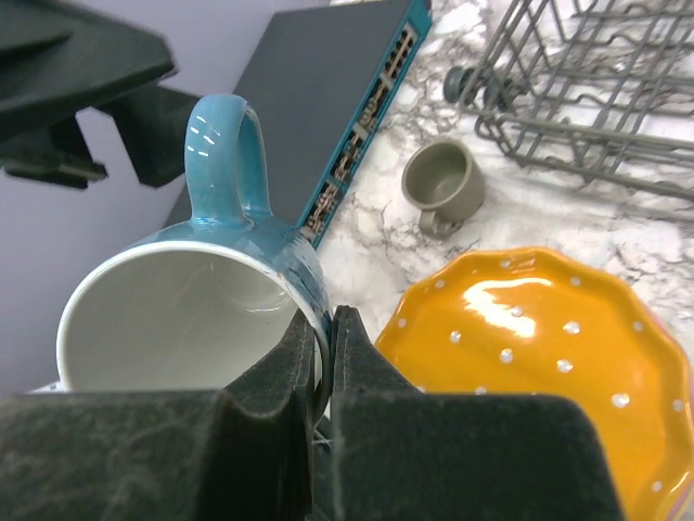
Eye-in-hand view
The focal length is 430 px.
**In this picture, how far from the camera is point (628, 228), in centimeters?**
That's 31.4 cm.

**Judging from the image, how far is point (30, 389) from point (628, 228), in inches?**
roughly 30.8 in

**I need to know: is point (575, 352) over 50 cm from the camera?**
no

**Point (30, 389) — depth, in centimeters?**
62.7 cm, roughly.

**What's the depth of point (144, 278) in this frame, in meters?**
Maybe 0.144 m.

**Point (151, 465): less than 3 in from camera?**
yes

